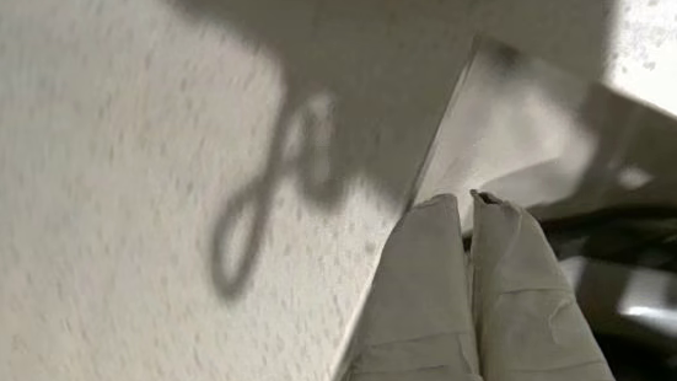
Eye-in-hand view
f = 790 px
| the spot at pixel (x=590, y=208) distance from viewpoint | 31.7 centimeters |
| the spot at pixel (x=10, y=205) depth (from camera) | 35.6 centimeters |
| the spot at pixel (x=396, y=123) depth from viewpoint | 31.1 centimeters |
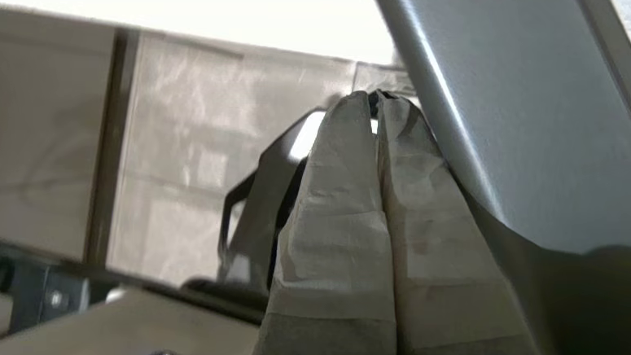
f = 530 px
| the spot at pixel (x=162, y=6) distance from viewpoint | 39.6 centimeters |
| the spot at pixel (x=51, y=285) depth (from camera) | 49.3 centimeters |
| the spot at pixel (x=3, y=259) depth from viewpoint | 51.1 centimeters |
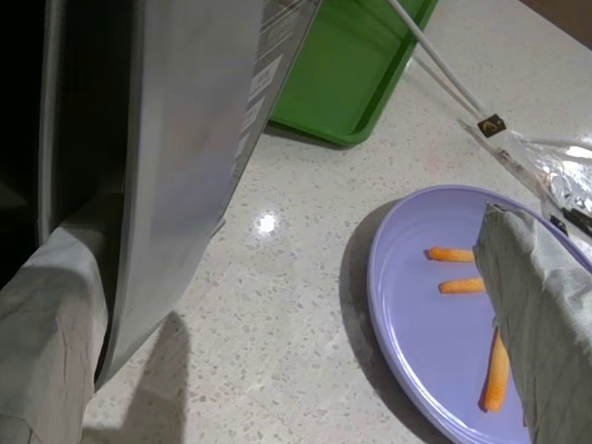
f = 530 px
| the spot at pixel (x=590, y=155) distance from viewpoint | 53.4 centimeters |
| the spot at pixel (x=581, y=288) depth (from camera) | 10.2 centimeters |
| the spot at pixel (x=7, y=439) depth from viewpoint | 6.6 centimeters |
